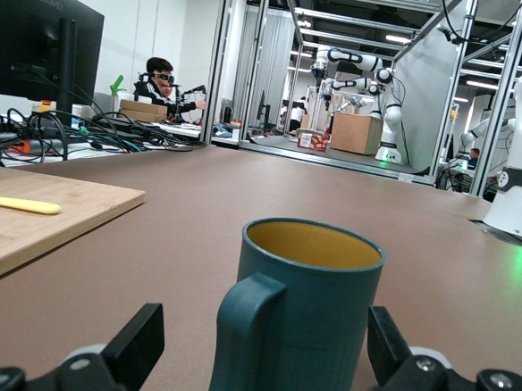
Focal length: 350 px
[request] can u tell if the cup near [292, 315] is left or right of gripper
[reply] Right.
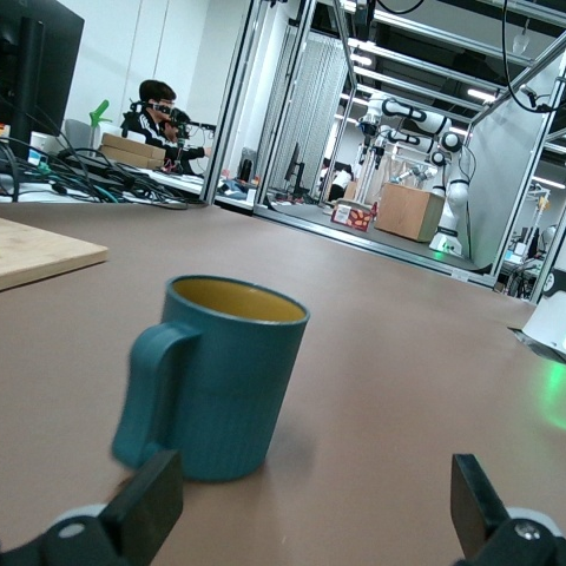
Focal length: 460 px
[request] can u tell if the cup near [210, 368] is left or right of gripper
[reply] Left.
